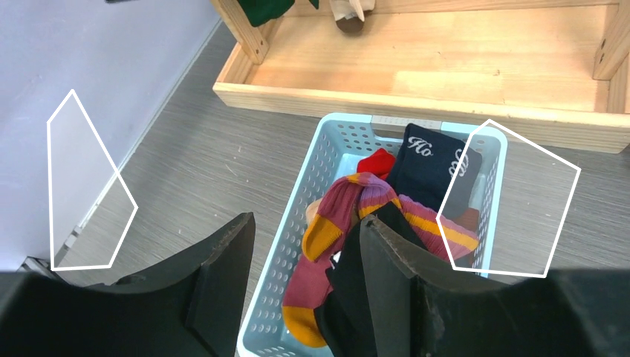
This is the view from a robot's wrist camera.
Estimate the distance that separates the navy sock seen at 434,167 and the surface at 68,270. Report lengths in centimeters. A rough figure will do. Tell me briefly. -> My estimate is 64 cm.
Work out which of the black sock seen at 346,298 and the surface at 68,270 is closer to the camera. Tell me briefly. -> the black sock seen at 346,298
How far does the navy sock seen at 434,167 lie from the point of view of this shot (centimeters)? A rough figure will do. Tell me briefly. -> Close to 33 cm.
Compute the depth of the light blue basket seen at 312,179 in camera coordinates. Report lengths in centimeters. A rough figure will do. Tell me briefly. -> Roughly 41 cm from the viewpoint.
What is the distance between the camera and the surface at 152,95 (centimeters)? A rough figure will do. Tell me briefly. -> I'd estimate 73 cm.
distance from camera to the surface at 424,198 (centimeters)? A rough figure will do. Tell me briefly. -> 33 cm from the camera.
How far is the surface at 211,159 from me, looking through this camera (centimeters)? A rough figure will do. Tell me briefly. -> 56 cm, roughly.
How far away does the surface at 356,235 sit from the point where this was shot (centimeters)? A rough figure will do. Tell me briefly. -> 28 cm, roughly.
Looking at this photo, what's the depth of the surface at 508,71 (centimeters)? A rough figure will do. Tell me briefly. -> Its depth is about 43 cm.
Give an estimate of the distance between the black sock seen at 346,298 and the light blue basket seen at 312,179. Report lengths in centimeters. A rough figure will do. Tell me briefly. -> Estimated: 15 cm.
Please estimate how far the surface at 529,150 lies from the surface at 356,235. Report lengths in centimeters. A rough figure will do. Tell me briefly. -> ~26 cm
